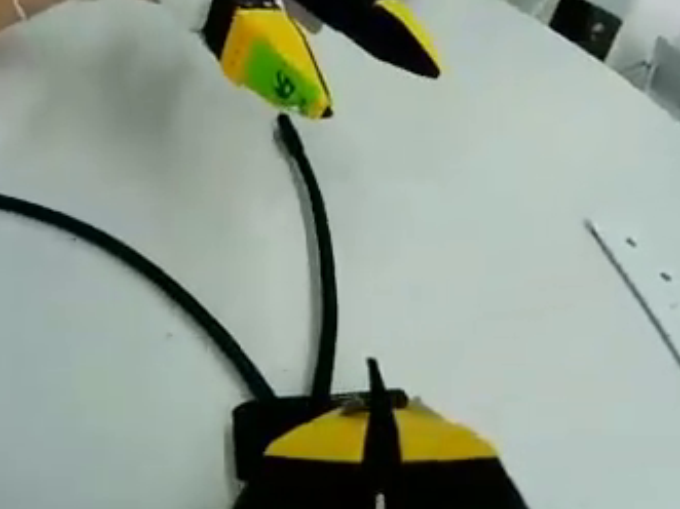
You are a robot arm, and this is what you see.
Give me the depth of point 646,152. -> 16.2 inches
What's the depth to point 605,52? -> 80.4 inches
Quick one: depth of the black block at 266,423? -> 4.6 inches
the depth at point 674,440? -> 5.5 inches
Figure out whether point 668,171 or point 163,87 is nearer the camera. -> point 163,87
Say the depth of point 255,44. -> 5.7 inches
